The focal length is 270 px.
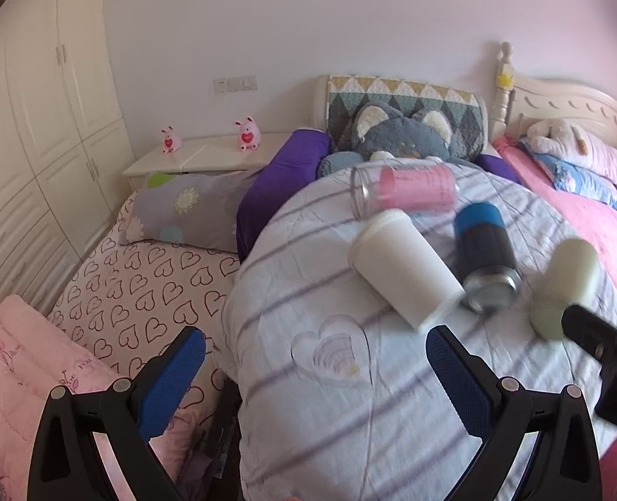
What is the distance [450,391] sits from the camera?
0.268 feet

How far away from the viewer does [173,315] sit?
0.756 meters

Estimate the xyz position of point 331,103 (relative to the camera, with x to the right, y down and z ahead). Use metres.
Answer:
(0.092, -0.604, 0.976)

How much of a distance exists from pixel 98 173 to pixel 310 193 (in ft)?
5.715

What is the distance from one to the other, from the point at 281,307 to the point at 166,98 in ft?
5.479

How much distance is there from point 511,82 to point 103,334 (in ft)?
6.365

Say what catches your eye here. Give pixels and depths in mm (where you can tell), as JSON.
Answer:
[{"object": "heart-print sheet", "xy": [147, 277], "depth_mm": 877}, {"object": "pale green cup", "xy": [565, 287]}, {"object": "white paper cup", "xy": [404, 267], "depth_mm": 203}, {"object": "pink label", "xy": [406, 187], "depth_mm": 297}]

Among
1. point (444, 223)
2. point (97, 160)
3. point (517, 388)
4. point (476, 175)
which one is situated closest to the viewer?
point (517, 388)

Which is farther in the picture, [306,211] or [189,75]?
[189,75]

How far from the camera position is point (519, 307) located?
0.218 meters

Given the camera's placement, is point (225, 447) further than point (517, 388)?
Yes

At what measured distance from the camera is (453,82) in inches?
36.17

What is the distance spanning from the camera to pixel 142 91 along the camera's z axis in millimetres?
1256

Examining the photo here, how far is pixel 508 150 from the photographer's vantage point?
91.1 cm

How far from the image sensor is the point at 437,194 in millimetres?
301

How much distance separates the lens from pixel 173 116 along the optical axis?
1358 millimetres

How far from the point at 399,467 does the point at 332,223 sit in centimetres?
27.6

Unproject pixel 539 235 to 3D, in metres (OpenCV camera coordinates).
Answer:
(0.354, -0.024, 0.295)
